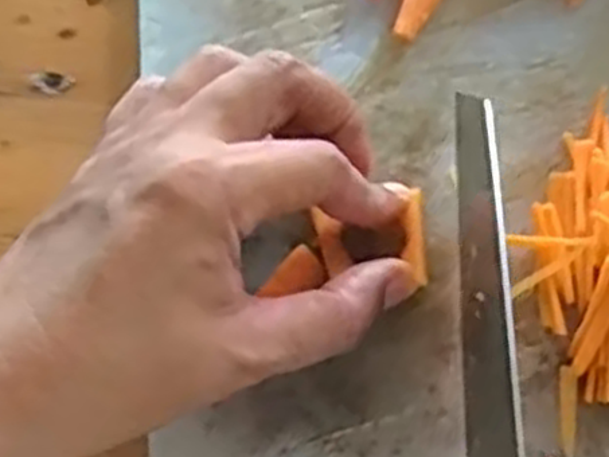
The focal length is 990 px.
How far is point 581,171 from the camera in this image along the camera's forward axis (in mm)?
324

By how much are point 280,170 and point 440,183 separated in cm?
7.7

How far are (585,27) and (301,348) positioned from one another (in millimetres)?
162

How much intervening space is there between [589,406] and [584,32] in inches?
5.36

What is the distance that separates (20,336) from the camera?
260mm

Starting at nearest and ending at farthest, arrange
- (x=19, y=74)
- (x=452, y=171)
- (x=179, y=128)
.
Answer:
(x=179, y=128), (x=452, y=171), (x=19, y=74)

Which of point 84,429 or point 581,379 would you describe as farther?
point 581,379

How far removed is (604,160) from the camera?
32.2 centimetres

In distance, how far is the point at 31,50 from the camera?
0.379 meters

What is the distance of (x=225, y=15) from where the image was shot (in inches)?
14.37

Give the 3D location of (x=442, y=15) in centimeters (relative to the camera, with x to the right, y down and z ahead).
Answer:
(5.0, -7.7, 35.8)

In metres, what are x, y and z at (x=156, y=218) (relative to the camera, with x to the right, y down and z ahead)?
(-0.039, -0.003, 0.264)

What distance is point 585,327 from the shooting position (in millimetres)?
306

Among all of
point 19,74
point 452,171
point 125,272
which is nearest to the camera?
point 125,272

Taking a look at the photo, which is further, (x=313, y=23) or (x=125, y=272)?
(x=313, y=23)

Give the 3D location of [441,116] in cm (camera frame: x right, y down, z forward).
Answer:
(4.8, -3.9, 34.5)

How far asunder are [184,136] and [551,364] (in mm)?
135

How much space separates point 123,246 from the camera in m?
0.263

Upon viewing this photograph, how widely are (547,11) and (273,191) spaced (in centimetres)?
14.3

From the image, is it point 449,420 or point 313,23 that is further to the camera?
point 313,23

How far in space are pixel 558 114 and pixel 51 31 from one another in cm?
19.0

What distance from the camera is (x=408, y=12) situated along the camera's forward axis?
35.2 cm

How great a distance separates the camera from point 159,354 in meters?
0.263
